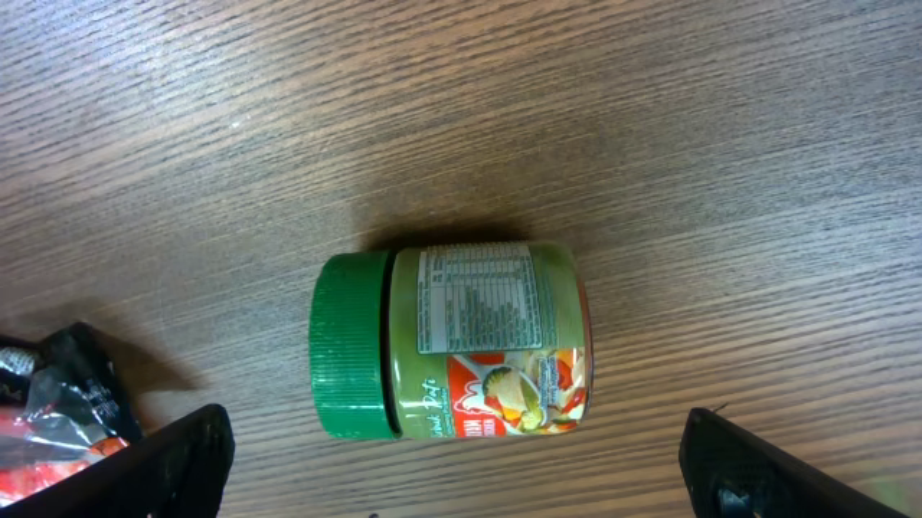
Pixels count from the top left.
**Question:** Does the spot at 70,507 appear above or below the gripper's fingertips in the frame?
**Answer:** Below

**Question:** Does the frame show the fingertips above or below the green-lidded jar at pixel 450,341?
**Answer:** Below

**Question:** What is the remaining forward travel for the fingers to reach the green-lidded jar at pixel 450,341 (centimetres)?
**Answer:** About 4.1 centimetres

